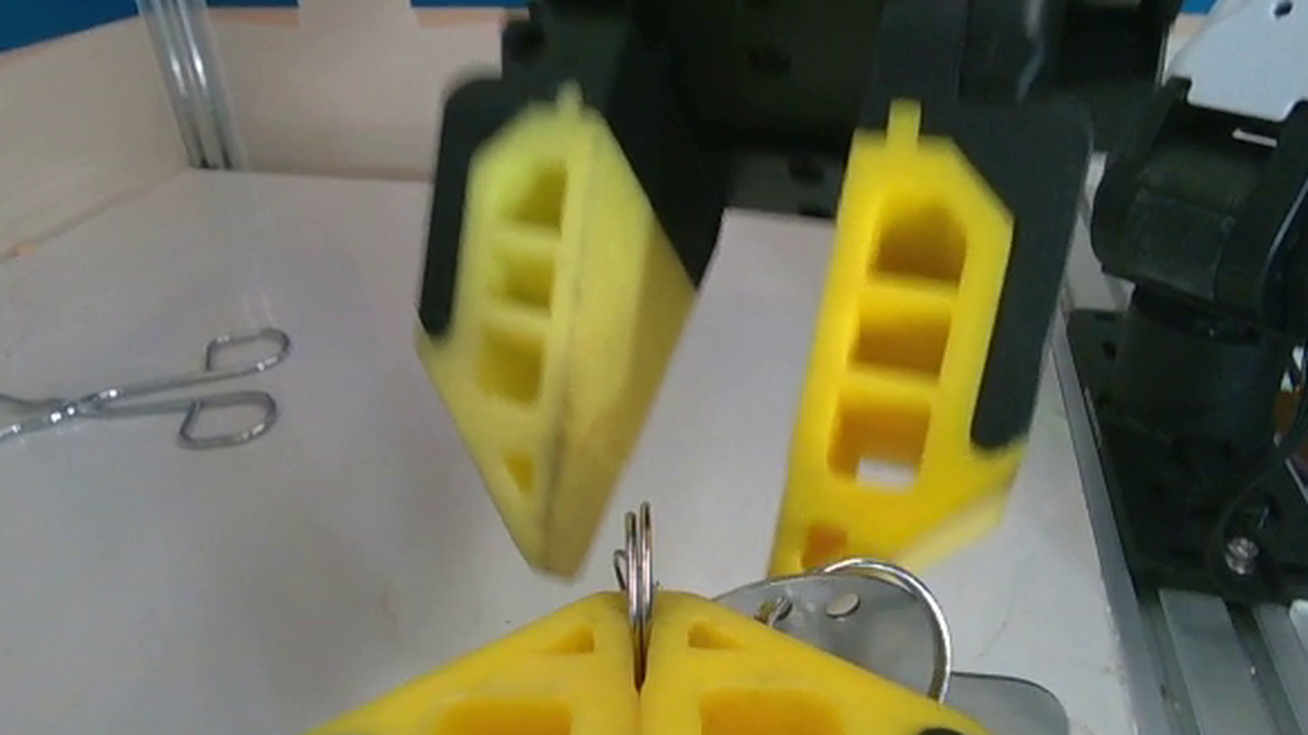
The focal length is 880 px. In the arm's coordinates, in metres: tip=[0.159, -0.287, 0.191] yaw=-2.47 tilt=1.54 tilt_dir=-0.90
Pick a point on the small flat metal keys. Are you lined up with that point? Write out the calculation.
Small flat metal keys: pixel (885, 630)
Spot straight below the gripper: below the picture
Gap right in the picture ≈ 0.028 m
Gap up in the picture ≈ 0.006 m
Picture right, in the arm's axes = (cos(yaw), sin(yaw)) = (cos(-2.47), sin(-2.47)) = (-0.783, -0.622)
Picture up, in the arm's axes = (-sin(yaw), cos(yaw)) = (0.622, -0.783)
Move = gap right * picture right + gap up * picture up = 0.028 * (-0.783, -0.622) + 0.006 * (0.622, -0.783) = (-0.018, -0.022) m
New position = tip + move = (0.159, -0.287) + (-0.018, -0.022) = (0.141, -0.309) m
Length of the move = sqrt((-0.018)^2 + (-0.022)^2) = 0.028 m
Lined up (within 0.02 m)? 0.028 >= 0.02, so no
